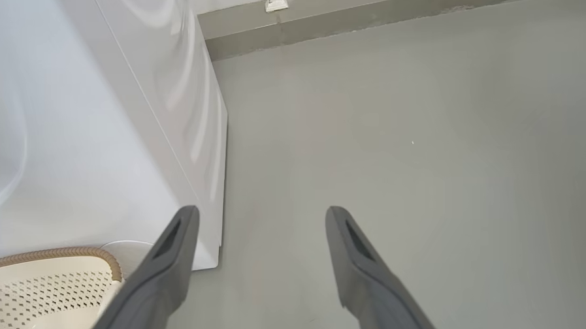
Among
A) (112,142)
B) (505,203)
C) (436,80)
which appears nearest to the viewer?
(112,142)

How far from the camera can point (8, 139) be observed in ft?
1.00

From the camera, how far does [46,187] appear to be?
1.099ft

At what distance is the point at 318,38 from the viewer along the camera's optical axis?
3.608 feet

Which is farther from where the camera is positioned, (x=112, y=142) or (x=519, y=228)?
(x=519, y=228)

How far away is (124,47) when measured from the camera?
0.31m

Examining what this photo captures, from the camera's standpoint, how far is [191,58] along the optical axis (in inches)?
22.38

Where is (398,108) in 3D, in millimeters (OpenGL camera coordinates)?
(235, 125, -774)

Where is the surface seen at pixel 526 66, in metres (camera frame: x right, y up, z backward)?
(0.540, 0.227, -0.821)

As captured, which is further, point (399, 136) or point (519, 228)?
point (399, 136)

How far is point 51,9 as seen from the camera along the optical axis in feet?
0.73

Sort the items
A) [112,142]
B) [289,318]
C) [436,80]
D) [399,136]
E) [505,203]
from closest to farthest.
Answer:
[112,142], [289,318], [505,203], [399,136], [436,80]

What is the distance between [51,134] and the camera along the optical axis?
0.29 m

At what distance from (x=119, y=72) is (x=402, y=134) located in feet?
1.88

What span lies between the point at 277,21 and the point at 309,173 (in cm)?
63.6

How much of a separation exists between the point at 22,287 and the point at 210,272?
0.30m

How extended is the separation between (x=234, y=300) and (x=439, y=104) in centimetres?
60.7

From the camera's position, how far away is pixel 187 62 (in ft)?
1.76

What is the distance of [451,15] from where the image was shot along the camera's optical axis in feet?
3.49

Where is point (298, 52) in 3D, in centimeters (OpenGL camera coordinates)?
(1.4, 35.2, -105.2)

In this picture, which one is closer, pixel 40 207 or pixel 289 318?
pixel 40 207

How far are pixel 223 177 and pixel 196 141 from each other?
0.513 ft

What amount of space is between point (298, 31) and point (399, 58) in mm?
340
